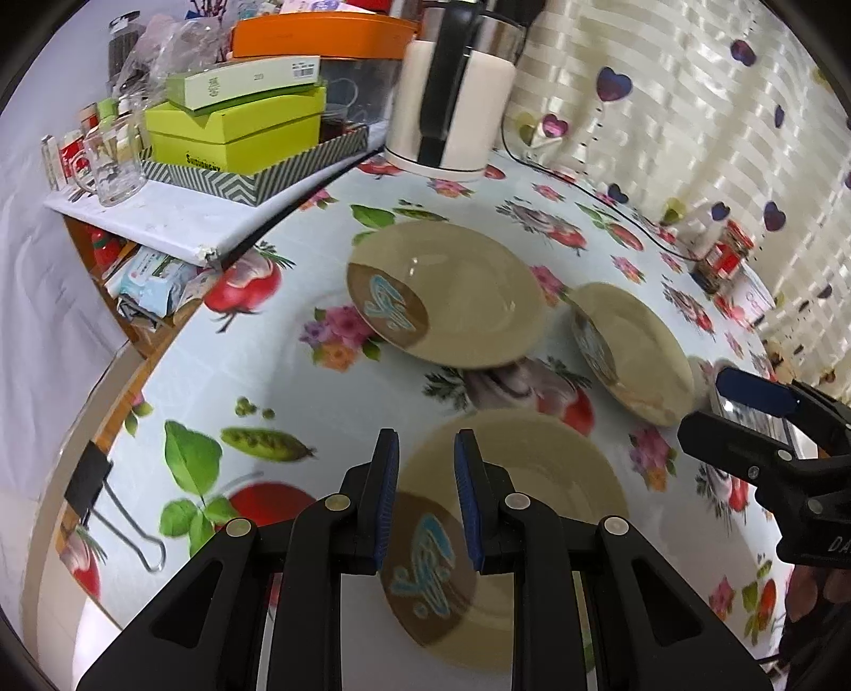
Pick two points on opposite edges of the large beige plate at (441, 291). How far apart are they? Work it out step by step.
Physical size ≈ 14.6 cm
Edges: (350, 257), (542, 331)
Size in the image = √((542 − 350)² + (331 − 257)²) = 206 px
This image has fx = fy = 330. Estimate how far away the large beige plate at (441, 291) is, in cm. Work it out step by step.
Depth = focal length × physical size ÷ size in the image = 330 × 14.6 ÷ 206 = 23.4 cm
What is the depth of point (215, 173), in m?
0.252
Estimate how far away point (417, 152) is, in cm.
34.1
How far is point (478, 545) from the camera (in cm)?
6.8
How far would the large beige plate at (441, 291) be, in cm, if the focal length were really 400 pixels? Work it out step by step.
Depth = focal length × physical size ÷ size in the image = 400 × 14.6 ÷ 206 = 28.3 cm
